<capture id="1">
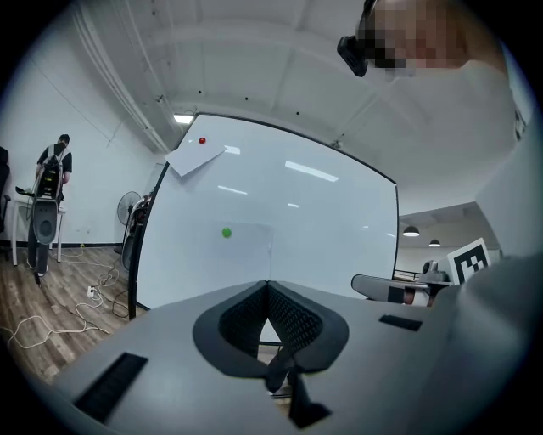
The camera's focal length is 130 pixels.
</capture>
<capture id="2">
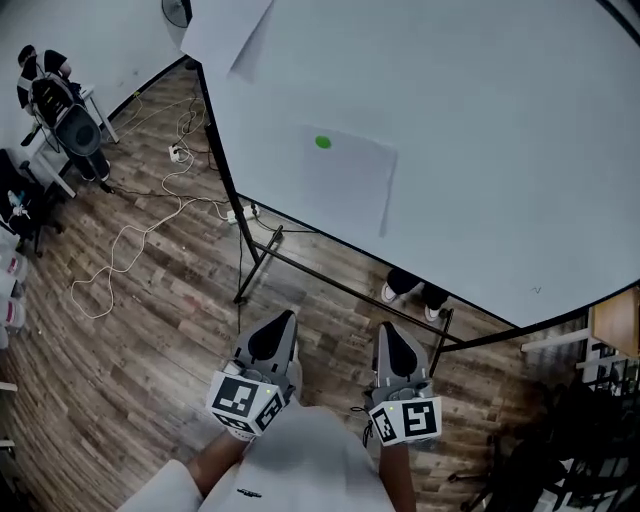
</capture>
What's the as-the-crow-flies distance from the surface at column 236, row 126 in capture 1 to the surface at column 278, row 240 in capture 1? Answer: 0.494 m
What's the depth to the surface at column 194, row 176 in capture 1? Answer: 0.410 m
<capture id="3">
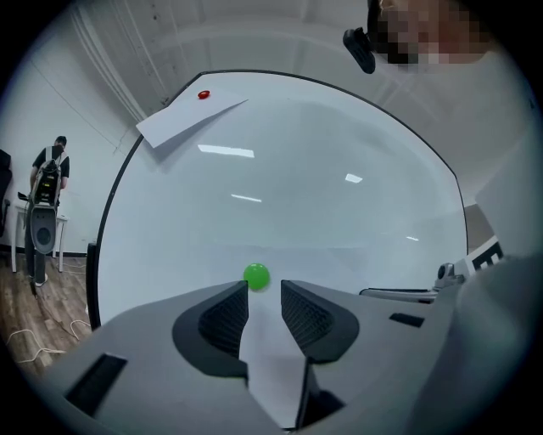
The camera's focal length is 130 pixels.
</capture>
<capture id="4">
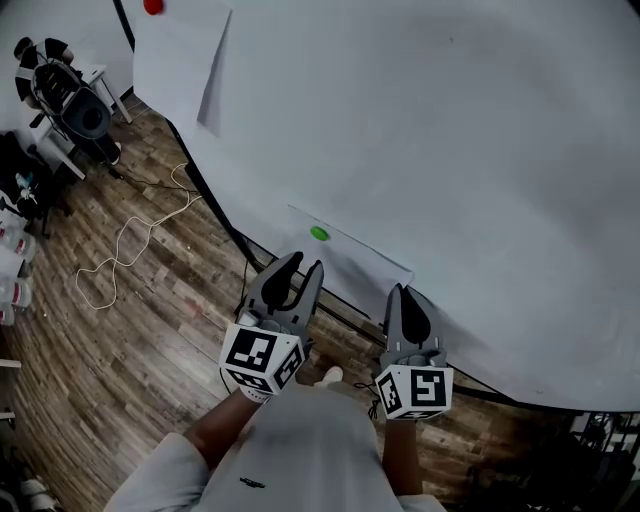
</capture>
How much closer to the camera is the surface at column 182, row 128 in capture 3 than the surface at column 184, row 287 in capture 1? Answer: 0.175 m
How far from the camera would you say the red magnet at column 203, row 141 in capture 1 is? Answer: 0.425 m
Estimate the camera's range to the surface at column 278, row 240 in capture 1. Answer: 0.421 m
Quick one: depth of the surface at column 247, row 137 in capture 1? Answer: 0.460 m
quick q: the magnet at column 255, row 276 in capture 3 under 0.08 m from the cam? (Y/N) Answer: N
